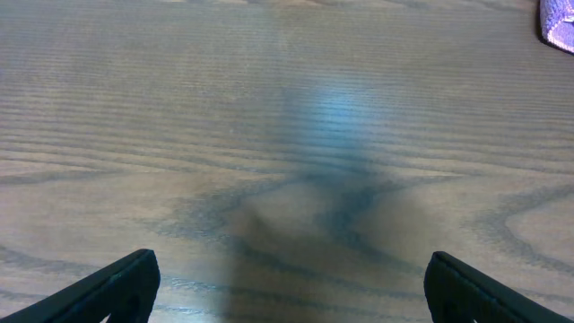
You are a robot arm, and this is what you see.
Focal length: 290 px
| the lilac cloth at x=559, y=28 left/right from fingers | 26 cm to the right |
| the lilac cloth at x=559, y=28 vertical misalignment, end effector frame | 7 cm up |
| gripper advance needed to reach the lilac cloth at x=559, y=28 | 23 cm |
